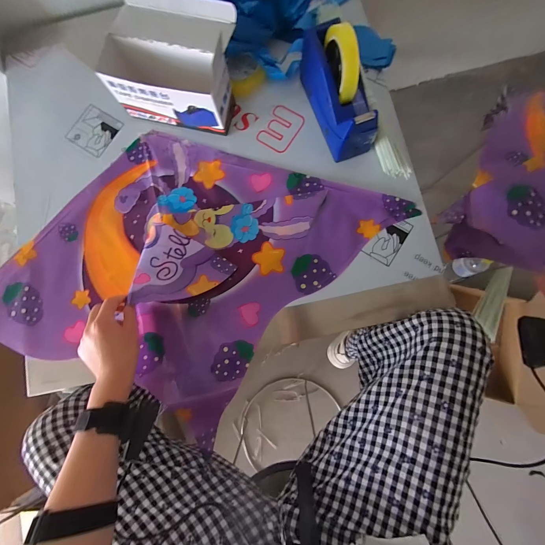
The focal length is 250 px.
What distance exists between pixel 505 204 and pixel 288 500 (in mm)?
656

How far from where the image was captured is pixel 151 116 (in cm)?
50.8

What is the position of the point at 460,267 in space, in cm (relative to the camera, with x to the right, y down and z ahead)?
(57.3, -1.4, 76.8)

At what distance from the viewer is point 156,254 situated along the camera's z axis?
463 mm

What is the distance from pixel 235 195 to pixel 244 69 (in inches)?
11.16

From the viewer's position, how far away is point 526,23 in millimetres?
897

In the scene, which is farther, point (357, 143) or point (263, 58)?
point (263, 58)

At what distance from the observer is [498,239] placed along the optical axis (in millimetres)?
533

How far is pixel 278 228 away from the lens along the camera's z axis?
1.582ft

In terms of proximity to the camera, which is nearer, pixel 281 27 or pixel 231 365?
pixel 231 365

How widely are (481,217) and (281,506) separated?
0.64 metres

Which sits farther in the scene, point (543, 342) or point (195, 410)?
point (195, 410)

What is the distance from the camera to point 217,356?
17.86 inches

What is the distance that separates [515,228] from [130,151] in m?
0.79

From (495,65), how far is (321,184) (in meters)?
1.19

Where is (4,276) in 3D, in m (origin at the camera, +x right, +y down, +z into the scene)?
(-0.510, 0.007, 0.482)

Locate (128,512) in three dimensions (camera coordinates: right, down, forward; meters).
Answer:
(-0.201, 0.336, 0.353)

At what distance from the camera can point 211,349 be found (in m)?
0.46

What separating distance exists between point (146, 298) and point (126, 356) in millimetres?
99

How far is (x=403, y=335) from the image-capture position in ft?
1.40

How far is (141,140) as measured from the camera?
51.7cm
